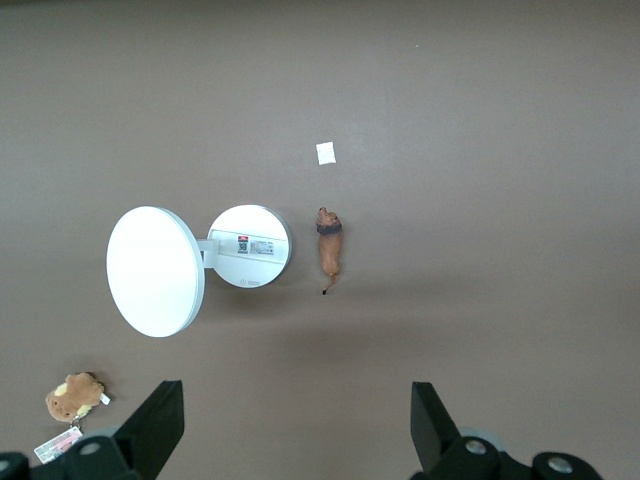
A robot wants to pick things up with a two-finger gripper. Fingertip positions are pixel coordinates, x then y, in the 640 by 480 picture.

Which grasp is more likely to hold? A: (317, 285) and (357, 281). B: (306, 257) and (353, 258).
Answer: B

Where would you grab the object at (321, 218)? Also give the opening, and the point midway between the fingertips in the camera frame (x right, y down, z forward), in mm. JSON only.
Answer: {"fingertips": [[311, 245], [349, 245]], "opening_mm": 51, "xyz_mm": [10, 2, 529]}

